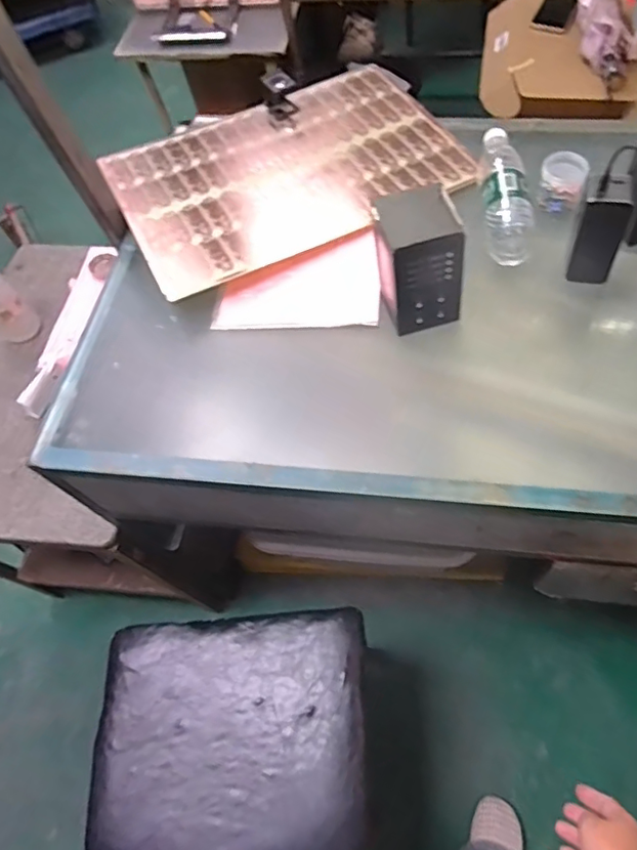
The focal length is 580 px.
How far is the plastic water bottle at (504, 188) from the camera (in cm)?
79.9
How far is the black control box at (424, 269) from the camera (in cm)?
68.2
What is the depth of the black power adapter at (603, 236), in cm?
69.9
